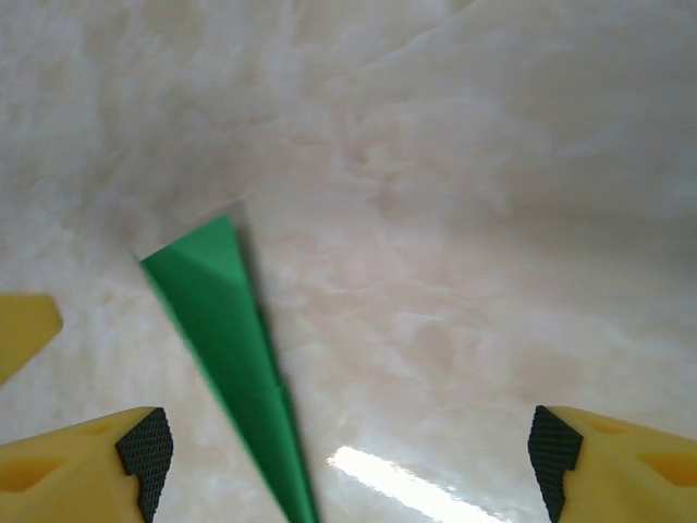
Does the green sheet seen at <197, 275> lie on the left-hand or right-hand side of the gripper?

left

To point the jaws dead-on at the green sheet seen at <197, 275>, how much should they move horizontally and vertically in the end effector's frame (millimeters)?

left: 89 millimeters, down: 43 millimeters

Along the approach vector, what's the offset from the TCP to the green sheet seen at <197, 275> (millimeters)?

158 millimeters

